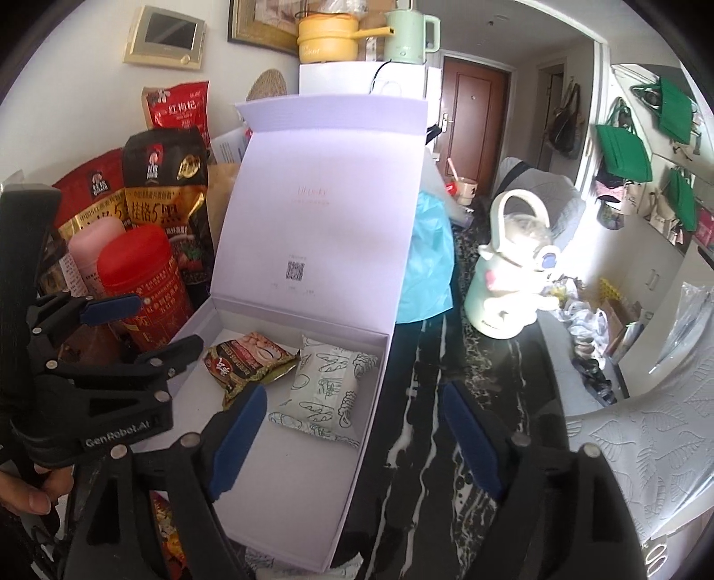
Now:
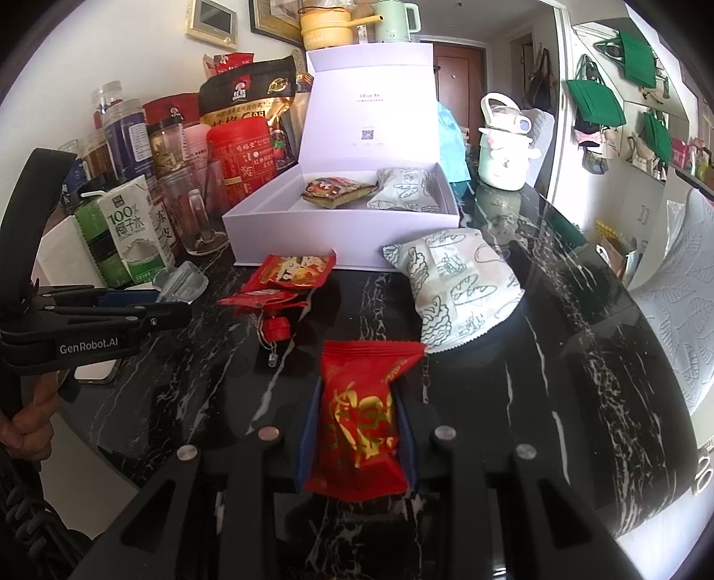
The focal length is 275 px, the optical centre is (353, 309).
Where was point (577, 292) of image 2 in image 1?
out of view
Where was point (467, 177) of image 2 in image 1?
[446, 306]
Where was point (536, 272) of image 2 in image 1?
[445, 560]
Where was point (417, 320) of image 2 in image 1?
out of view
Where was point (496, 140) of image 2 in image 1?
[498, 279]
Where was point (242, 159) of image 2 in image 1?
hidden
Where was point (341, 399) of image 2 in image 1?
out of view
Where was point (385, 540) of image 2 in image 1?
out of view
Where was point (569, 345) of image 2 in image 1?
out of view
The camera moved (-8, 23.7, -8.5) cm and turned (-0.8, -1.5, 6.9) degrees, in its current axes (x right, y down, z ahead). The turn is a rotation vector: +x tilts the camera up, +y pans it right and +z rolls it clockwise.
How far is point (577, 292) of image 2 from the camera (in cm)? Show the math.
Match in image 1: out of view, so can't triangulate
Depth ≈ 20.8 cm
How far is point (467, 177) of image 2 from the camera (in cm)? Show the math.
Match in image 1: (446, 306)
Lens distortion: too large to triangulate
Depth ≈ 46.8 cm
